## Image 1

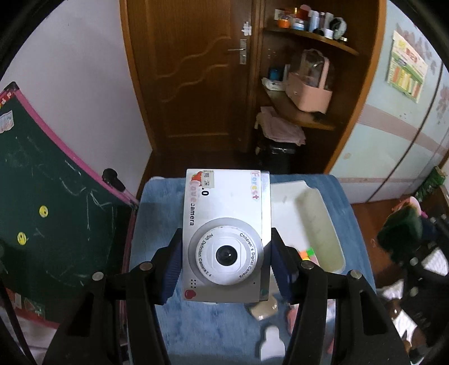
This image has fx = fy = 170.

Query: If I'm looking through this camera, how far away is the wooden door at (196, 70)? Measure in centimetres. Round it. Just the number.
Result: 95
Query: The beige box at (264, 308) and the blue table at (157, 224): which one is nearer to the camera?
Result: beige box
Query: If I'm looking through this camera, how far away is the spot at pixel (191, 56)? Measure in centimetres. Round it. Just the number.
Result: 87
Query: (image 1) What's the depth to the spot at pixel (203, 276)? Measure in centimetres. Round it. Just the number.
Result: 9
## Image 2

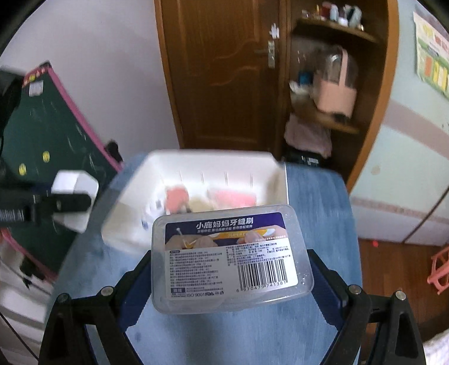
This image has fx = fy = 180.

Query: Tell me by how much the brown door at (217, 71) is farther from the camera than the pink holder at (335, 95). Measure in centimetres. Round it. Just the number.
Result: 50
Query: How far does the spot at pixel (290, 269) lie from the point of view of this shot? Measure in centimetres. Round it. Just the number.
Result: 8
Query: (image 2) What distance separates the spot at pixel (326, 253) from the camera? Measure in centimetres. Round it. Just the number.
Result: 28
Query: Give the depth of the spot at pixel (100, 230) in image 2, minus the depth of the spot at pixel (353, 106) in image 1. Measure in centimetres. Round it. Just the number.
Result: -16
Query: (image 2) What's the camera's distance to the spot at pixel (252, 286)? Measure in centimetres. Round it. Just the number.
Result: 8
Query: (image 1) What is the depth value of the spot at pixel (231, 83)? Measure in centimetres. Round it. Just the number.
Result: 104
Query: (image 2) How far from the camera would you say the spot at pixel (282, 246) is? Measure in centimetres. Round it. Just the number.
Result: 9
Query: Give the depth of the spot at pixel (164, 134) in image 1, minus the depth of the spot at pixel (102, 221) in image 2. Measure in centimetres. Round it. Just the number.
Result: 98
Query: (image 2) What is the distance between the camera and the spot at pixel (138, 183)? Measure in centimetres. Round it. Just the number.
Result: 36
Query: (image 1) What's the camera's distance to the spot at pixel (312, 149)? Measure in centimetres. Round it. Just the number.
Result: 93
